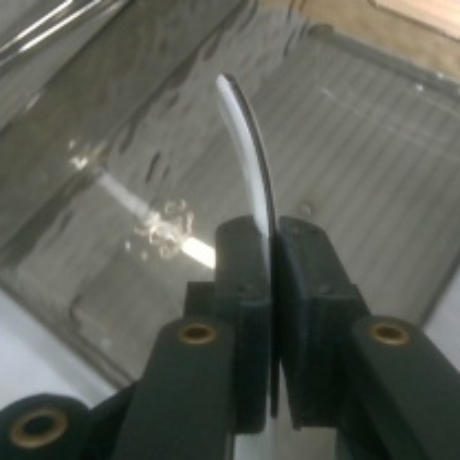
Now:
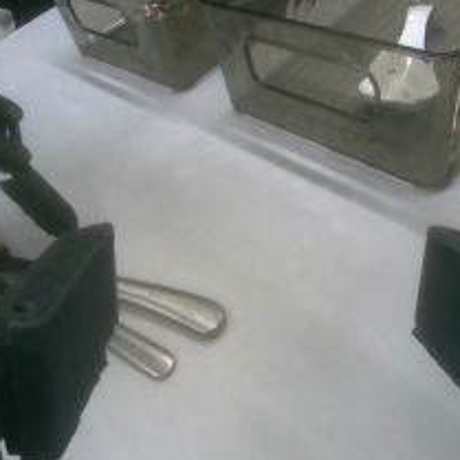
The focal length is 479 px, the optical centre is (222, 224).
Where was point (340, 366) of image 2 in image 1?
out of view
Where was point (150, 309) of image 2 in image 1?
out of view
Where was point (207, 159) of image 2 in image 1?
hidden
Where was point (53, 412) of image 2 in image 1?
on the gripper
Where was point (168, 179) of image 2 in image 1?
out of view
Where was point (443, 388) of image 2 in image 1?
out of view
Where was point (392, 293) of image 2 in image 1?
out of view
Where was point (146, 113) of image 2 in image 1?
out of view
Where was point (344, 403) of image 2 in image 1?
out of view
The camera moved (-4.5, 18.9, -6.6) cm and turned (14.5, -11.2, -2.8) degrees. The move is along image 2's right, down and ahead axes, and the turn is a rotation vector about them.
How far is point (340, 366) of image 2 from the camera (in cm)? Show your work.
Same point in image 1: out of view, so can't triangulate
Depth: about 19.1 cm
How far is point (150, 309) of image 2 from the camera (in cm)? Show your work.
Same point in image 1: out of view, so can't triangulate
Depth: about 22.9 cm
